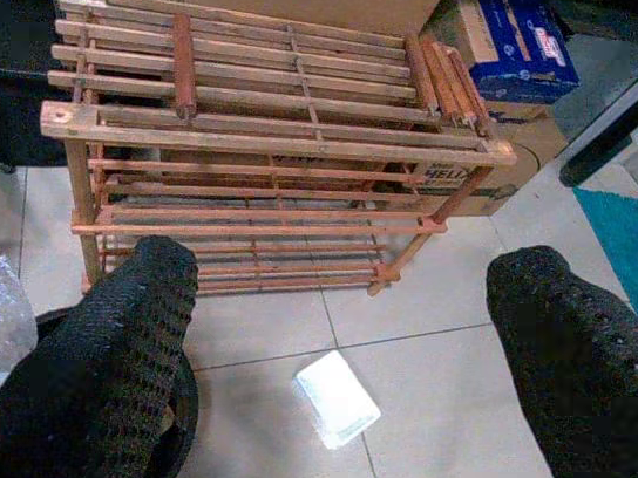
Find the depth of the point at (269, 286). 0.871 m
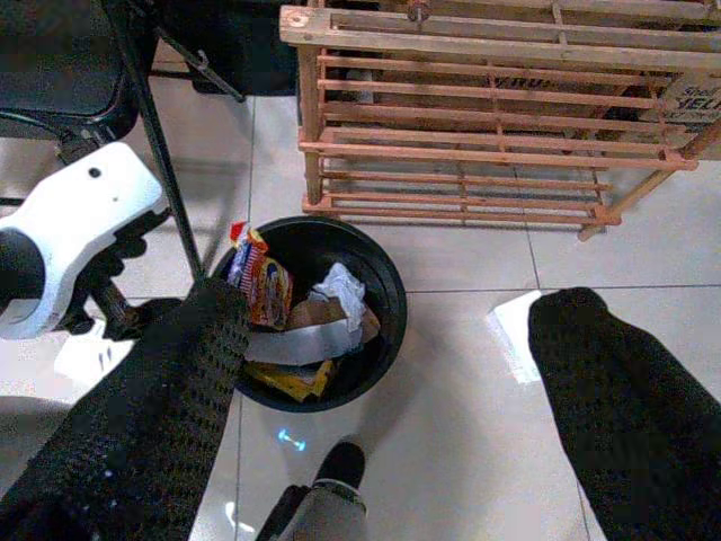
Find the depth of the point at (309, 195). 0.725 m
